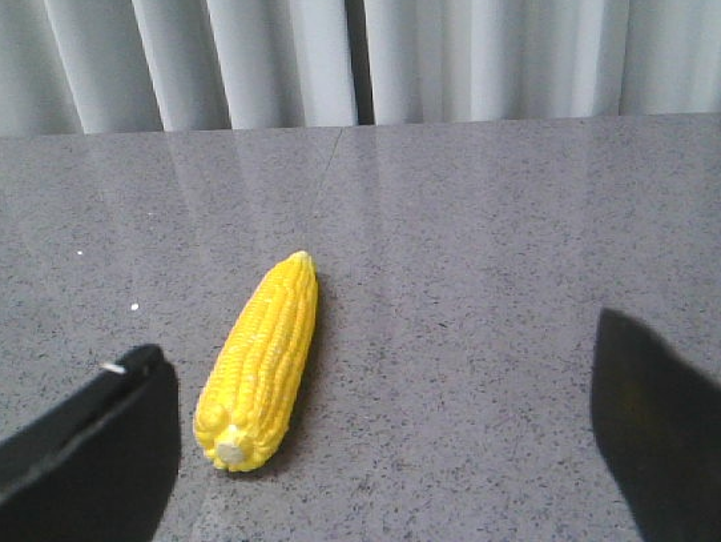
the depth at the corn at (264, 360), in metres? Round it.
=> 0.37 metres
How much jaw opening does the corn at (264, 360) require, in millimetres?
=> 50 millimetres
